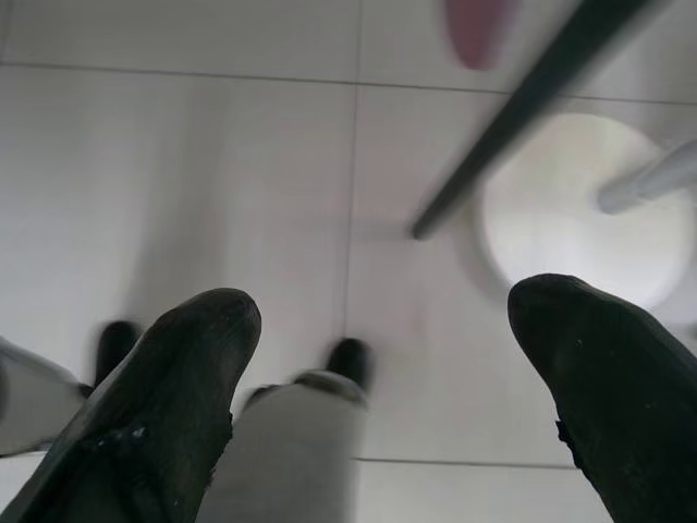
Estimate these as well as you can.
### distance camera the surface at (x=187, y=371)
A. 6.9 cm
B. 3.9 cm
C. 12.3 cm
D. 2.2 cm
A

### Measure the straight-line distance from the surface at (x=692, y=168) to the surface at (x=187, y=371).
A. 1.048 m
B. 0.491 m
B

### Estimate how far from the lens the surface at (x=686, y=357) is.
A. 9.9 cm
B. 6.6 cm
B

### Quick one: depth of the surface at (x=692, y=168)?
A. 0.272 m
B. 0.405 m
B

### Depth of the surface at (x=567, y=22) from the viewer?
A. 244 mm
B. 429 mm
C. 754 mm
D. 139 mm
D

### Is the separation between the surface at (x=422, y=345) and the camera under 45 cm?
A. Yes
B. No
B

